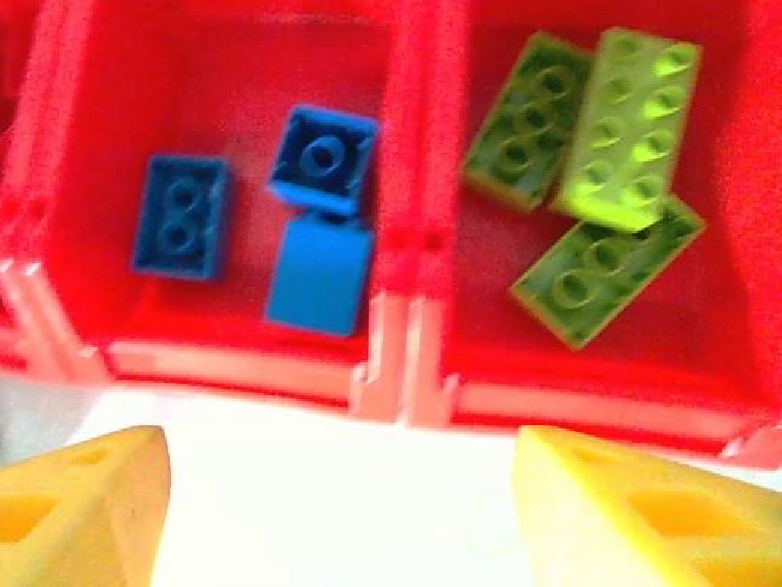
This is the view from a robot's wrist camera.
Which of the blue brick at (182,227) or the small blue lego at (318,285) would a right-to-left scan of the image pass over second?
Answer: The blue brick
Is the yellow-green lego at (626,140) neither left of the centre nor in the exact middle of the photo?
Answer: Yes
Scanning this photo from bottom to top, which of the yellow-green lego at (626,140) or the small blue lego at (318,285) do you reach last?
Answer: The yellow-green lego
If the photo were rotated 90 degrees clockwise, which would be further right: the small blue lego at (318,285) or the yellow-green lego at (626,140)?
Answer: The yellow-green lego
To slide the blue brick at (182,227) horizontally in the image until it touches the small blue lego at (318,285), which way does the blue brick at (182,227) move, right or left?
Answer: Right
